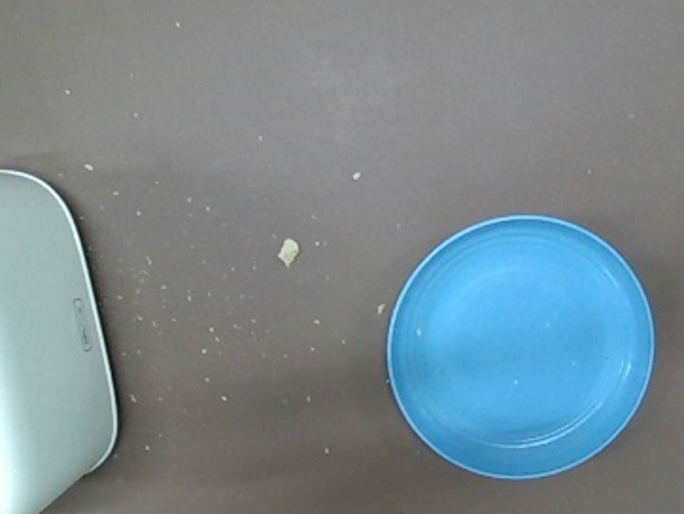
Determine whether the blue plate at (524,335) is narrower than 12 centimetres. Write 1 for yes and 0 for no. 0
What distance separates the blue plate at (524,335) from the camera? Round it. 56 centimetres
